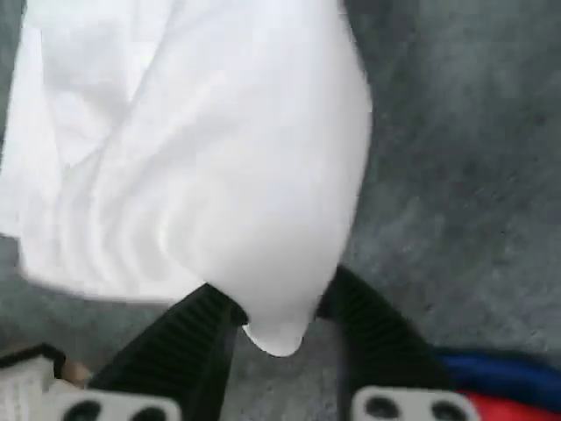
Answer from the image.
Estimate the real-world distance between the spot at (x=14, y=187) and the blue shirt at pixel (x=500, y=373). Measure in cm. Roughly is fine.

31

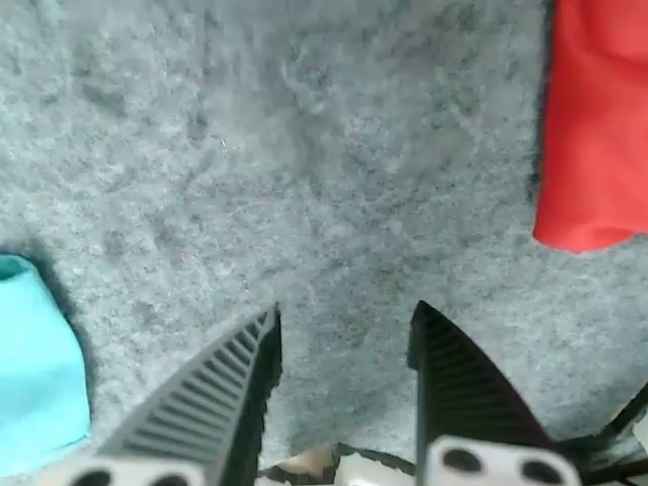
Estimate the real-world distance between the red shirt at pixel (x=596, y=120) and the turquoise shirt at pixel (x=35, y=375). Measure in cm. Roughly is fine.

22

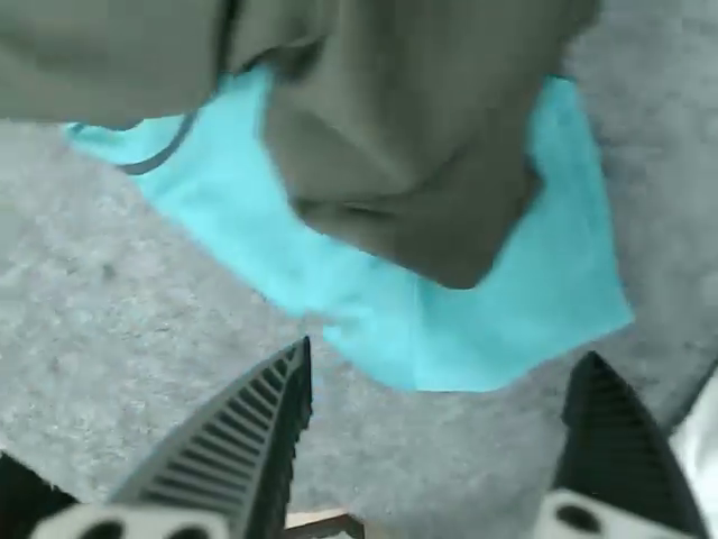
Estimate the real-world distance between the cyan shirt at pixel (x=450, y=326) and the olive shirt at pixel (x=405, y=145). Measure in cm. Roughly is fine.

9

